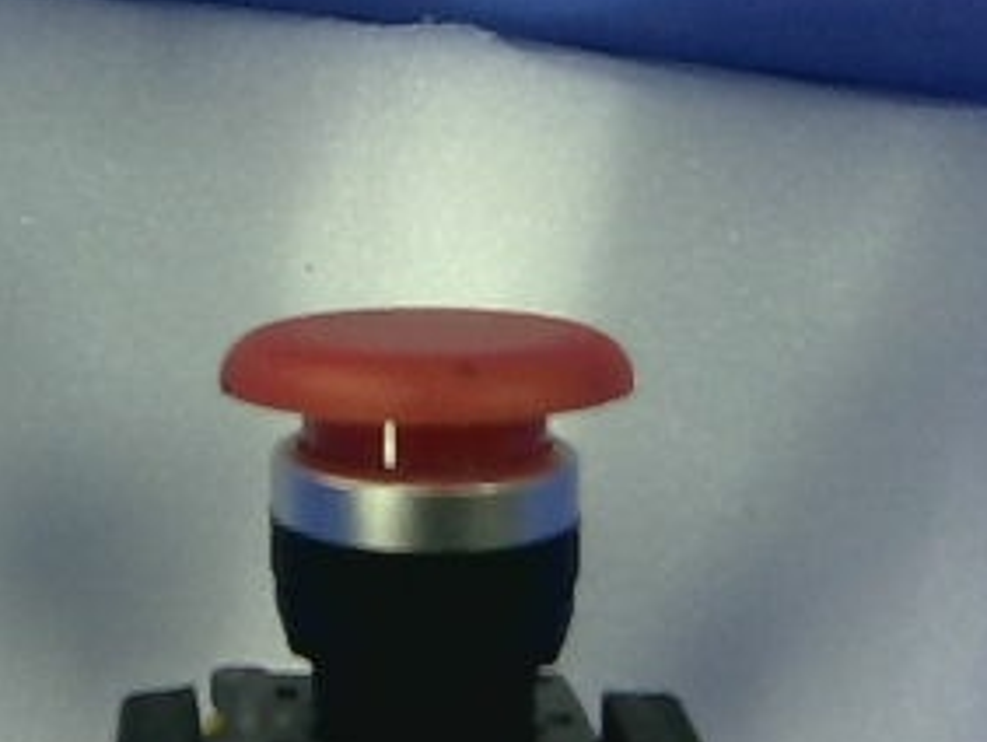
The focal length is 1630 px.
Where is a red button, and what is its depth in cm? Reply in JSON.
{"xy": [407, 393], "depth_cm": 14.7}
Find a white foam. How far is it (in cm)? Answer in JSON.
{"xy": [12, 204], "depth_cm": 19.2}
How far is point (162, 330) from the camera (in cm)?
19.5
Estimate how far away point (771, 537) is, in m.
0.205
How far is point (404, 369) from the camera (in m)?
0.148
